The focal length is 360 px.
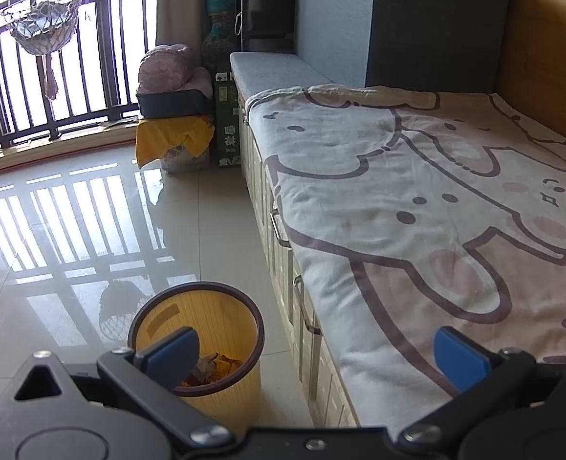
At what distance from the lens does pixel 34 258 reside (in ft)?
3.906

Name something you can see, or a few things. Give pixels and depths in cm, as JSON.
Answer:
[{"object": "cartoon-print blanket", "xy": [458, 204], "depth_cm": 39.1}]

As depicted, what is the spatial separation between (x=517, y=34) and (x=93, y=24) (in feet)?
6.814

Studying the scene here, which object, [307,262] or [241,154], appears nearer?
[307,262]

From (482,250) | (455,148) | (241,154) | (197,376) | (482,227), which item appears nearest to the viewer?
(482,250)

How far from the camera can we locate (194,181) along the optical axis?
5.272ft

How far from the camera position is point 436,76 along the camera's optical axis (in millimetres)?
708

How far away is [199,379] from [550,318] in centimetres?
64.2

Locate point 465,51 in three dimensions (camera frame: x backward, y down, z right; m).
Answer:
(-0.679, -0.411, 0.401)

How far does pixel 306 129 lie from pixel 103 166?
5.346 feet

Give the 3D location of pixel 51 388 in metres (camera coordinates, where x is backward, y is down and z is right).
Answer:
(-0.076, 0.041, -0.063)

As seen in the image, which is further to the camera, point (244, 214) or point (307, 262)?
point (244, 214)

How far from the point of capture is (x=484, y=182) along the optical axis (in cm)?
43.9

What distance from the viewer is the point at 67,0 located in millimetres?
1144

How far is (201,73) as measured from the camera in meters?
1.635

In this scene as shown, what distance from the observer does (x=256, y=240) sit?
48.99 inches

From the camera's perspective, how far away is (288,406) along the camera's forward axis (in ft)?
2.437

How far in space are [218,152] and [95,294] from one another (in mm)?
873
